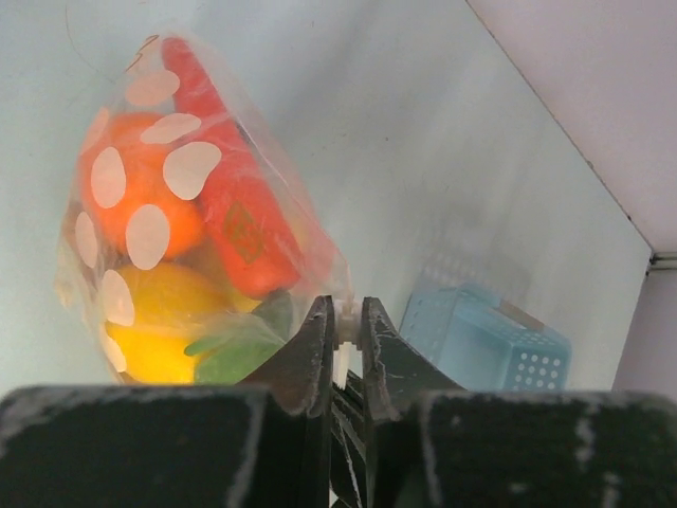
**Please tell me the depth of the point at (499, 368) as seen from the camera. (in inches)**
23.4 inches

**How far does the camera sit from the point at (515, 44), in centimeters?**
63.0 centimeters

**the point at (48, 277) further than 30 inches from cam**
nope

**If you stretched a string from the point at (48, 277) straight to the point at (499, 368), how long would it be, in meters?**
0.515 meters

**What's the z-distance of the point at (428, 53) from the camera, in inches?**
22.0 inches

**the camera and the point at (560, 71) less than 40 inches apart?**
yep

